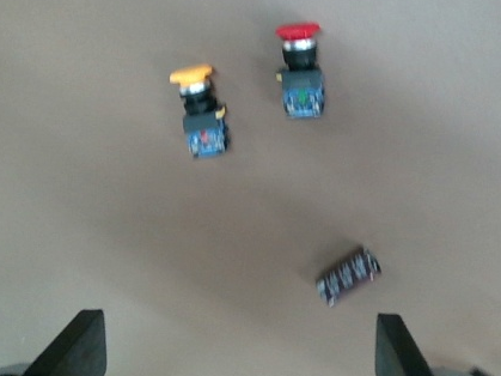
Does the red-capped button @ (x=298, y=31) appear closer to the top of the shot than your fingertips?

Yes.

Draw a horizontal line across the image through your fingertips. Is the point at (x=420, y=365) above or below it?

Below.

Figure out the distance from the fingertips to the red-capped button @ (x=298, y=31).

274 millimeters.

